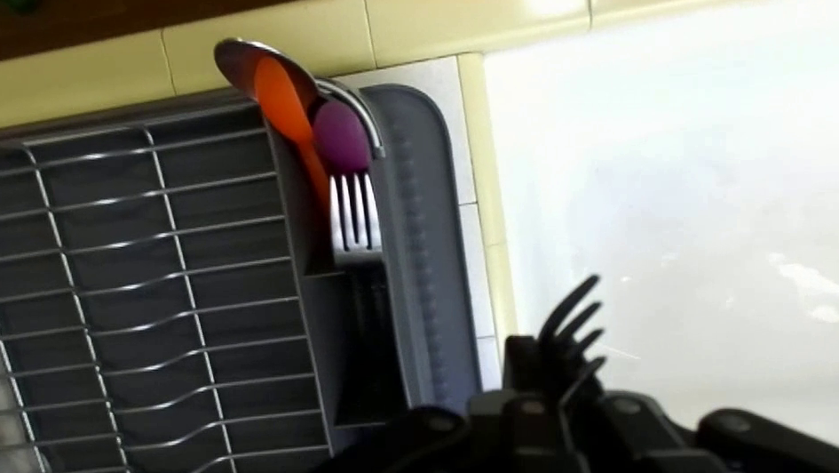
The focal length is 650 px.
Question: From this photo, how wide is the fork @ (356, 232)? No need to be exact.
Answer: 26 mm, roughly.

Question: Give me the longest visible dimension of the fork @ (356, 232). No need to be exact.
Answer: About 48 mm, I think.

